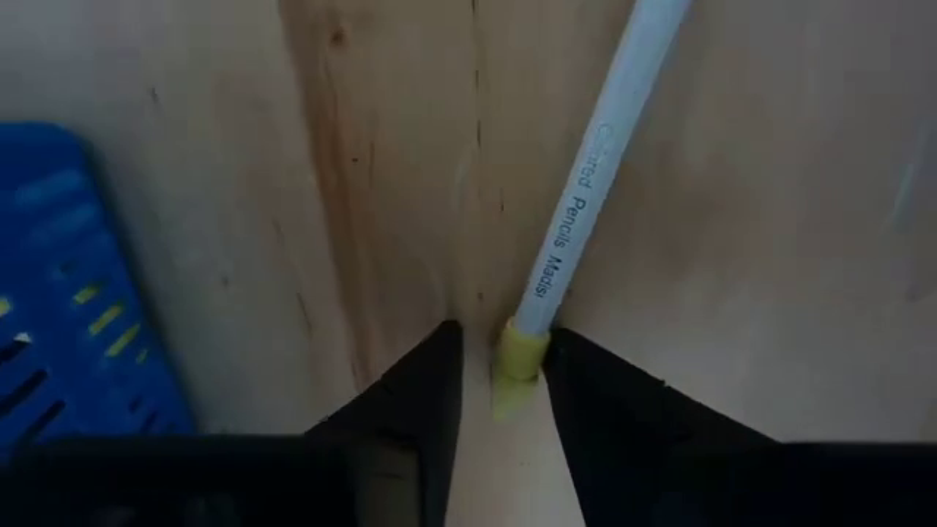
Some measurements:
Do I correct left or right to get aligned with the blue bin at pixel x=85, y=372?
Left.
